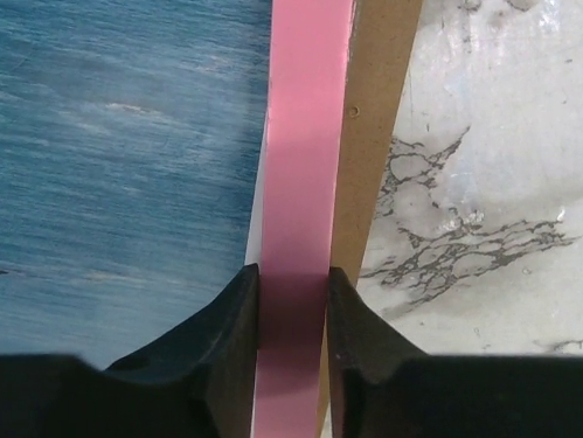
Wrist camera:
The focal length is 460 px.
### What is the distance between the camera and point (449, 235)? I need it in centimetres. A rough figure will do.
16 centimetres

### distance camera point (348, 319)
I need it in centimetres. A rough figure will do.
10 centimetres

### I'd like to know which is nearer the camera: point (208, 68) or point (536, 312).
Point (208, 68)

